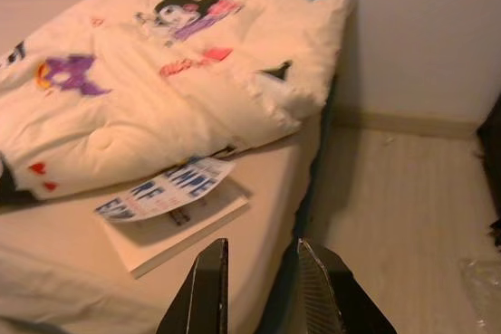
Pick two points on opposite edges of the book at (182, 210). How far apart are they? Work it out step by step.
Actual size: about 20.0 cm
Edges: (116, 250), (230, 182)
Size in pixels = sqrt((230 - 116)^2 + (250 - 182)^2) = 133 px
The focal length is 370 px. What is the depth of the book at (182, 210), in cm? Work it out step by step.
Depth = focal length * actual size / size in pixels = 370 * 20.0 / 133 = 55.6 cm
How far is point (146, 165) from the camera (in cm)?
58.5
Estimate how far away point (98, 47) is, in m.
0.666
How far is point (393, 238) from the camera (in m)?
0.959
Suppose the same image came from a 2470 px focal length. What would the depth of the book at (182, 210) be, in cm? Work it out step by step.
Depth = focal length * actual size / size in pixels = 2470 * 20.0 / 133 = 371.4 cm
